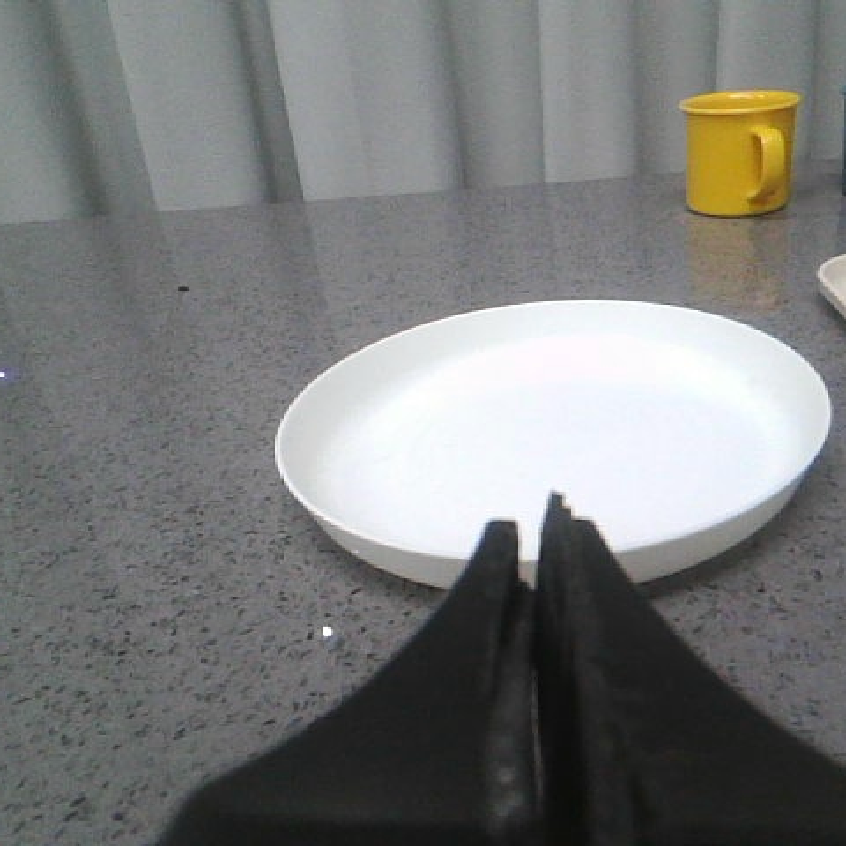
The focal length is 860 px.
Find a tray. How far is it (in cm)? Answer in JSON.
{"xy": [677, 423], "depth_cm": 31.0}
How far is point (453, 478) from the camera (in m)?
0.29
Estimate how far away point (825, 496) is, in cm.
26.1
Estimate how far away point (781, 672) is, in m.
0.20
